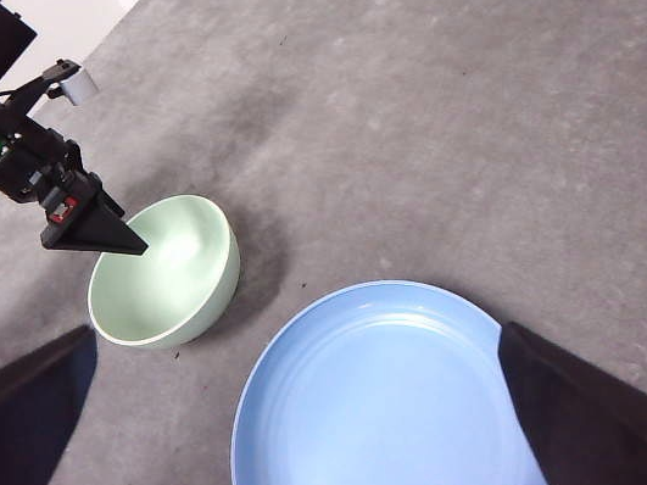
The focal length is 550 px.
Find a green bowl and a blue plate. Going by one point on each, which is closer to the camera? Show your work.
Green bowl: at (156, 299), depth ≈ 48.7 cm
Blue plate: at (375, 400), depth ≈ 36.4 cm
Depths: 36.4 < 48.7
Closer to the camera: blue plate
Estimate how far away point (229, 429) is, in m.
0.403
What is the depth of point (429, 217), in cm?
43.1
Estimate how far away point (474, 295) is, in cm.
38.2
